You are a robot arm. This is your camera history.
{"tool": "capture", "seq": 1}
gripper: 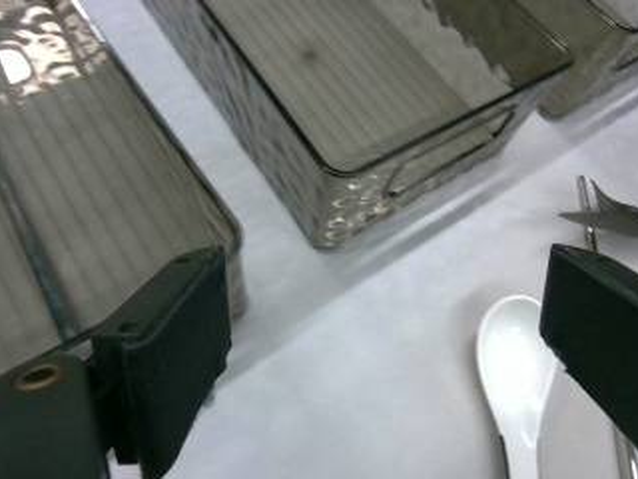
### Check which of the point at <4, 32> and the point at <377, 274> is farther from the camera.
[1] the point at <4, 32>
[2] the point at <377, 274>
1

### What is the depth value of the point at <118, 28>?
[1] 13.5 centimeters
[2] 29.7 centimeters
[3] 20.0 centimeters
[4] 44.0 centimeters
2

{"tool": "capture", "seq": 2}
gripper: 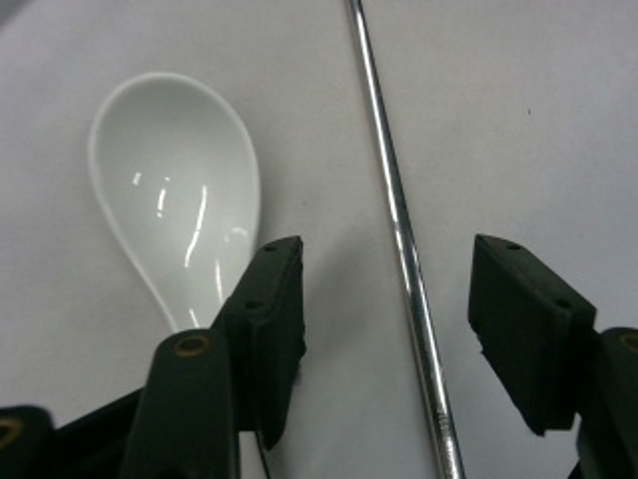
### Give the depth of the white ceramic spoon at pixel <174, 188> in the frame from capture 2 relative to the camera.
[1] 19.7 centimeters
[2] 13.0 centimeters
2

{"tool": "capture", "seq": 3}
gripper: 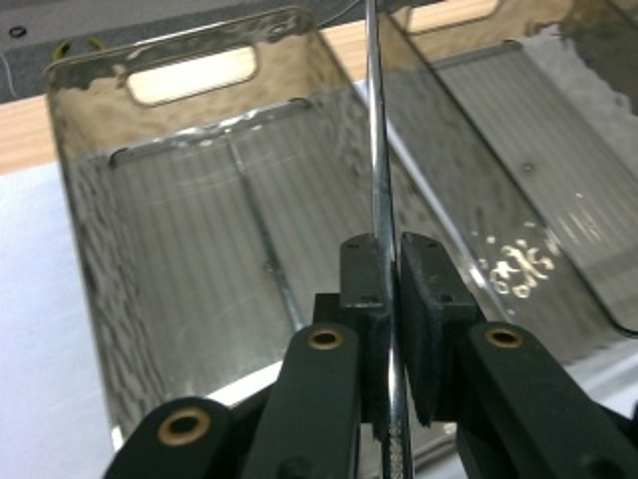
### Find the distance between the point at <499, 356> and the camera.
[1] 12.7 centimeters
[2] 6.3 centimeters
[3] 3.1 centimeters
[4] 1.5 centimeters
2

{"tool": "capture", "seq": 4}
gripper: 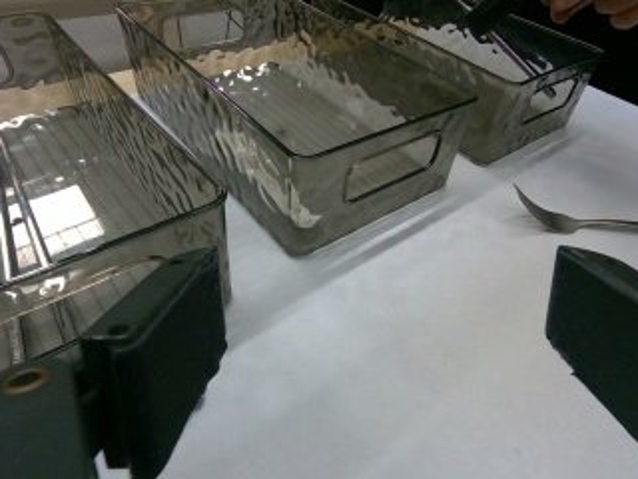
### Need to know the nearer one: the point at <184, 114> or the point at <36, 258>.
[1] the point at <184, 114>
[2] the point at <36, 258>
2

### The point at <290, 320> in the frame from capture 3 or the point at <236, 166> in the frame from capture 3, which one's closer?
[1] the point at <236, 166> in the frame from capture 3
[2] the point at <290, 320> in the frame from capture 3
2

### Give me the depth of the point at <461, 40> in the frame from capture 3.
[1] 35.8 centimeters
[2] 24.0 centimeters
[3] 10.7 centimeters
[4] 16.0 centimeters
1

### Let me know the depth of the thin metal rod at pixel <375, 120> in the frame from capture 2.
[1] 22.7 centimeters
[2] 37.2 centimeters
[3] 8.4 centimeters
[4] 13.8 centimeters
4

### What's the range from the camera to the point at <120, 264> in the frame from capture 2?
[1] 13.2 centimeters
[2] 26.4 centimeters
1

